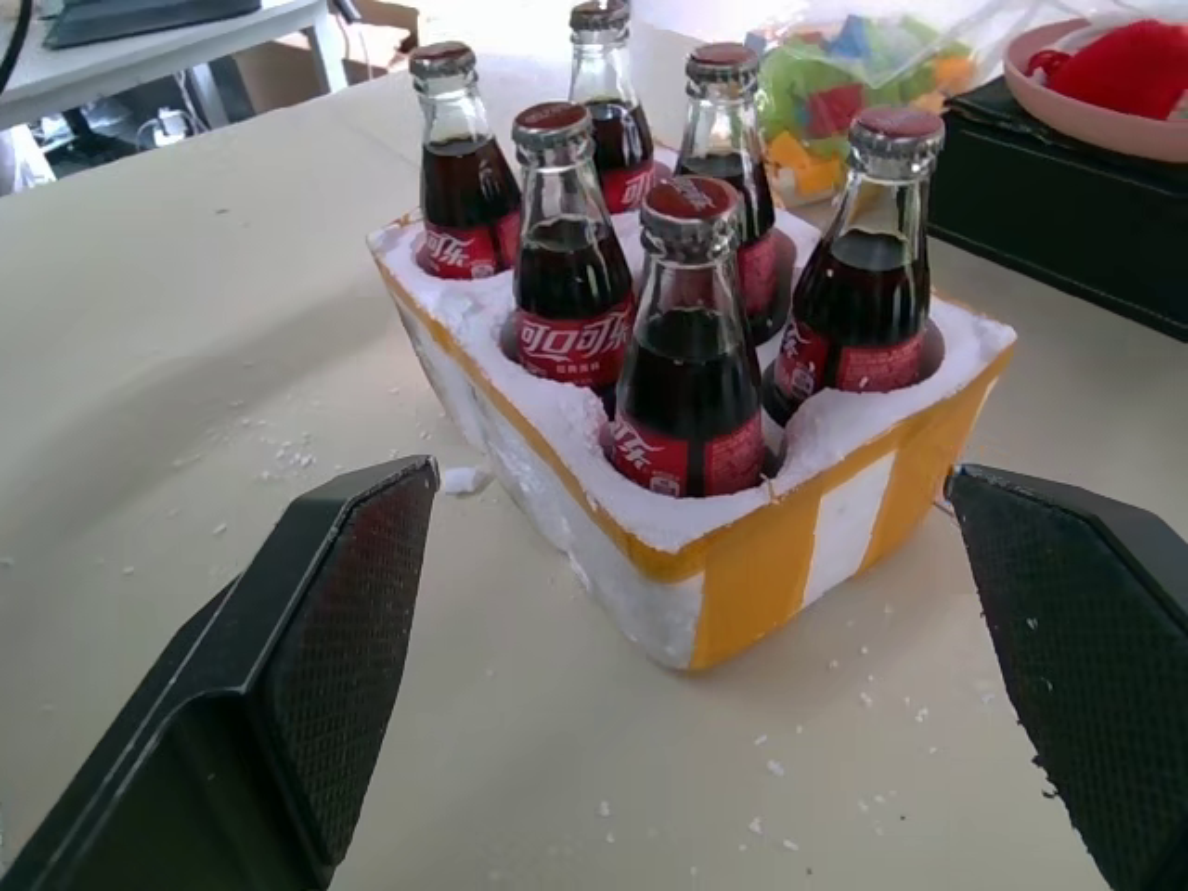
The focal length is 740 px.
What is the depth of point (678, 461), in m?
0.234
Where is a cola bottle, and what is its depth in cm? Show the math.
Pixel: (468, 180)
Edge pixels: (462, 42), (471, 276)
Size in the image = √((471 - 462)² + (276 - 42)²) = 234 px
Physical size ≈ 9.6 cm
Distance = focal length · physical size / size in the image = 740 · 9.6 / 234 = 30.4 cm
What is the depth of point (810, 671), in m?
0.286
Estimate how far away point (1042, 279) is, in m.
0.459
